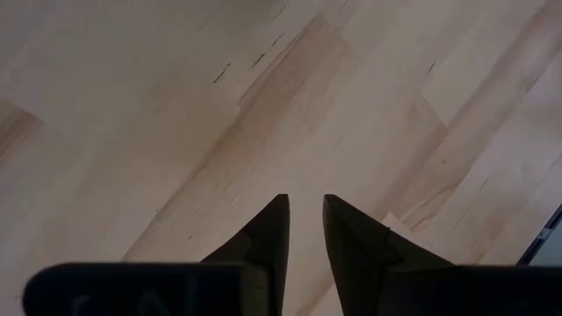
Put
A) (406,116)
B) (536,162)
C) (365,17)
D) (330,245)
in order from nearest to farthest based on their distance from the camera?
(330,245) < (365,17) < (406,116) < (536,162)

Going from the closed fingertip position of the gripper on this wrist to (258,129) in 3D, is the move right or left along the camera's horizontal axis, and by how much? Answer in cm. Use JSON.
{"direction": "left", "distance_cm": 2.4}

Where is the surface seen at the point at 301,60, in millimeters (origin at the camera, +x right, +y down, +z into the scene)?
(11, -59, 167)

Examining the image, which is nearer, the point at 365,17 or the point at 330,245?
the point at 330,245

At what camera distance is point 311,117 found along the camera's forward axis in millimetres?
178

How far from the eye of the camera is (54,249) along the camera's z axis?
143 millimetres

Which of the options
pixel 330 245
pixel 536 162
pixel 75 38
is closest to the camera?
pixel 330 245

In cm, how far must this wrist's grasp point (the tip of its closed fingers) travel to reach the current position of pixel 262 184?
7.1

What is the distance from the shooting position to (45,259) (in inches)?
5.62

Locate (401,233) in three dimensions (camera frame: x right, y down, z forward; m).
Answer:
(0.097, 0.060, 0.232)

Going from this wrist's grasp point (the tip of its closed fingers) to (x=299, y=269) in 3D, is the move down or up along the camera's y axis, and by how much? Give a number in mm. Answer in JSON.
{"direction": "down", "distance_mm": 58}

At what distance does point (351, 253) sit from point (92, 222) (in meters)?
0.138

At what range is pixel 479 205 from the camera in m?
0.259

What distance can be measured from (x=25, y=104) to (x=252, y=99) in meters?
0.104

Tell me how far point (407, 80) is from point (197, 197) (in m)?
0.160

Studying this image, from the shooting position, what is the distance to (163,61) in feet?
0.462

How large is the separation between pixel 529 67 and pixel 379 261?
279 millimetres

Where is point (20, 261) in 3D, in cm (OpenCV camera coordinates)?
(-13.0, 4.9, 13.9)

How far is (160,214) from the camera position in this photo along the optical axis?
0.158m

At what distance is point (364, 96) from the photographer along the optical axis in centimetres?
18.8

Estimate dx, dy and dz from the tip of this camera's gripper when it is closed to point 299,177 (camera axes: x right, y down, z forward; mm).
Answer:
(1, -8, 76)

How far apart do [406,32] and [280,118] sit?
10.4cm

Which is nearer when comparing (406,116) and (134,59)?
(134,59)

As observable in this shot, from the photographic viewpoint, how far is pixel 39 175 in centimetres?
13.3

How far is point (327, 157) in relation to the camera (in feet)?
0.620

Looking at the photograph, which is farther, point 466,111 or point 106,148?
point 466,111

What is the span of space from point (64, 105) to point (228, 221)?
0.336 feet
